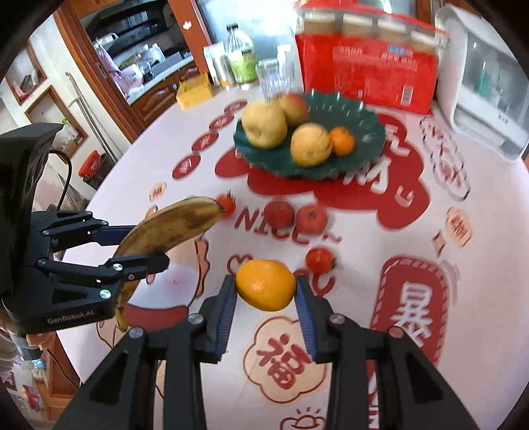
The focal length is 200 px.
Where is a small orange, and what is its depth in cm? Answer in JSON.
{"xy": [265, 284], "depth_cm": 10.4}
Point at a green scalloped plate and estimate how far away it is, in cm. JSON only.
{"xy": [370, 132], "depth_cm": 25.3}
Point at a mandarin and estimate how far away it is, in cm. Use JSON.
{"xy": [342, 141], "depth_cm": 23.3}
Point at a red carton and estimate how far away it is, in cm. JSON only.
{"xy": [367, 71], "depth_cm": 24.8}
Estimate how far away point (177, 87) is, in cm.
118.5
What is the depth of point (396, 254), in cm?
18.2
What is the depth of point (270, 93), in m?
0.36
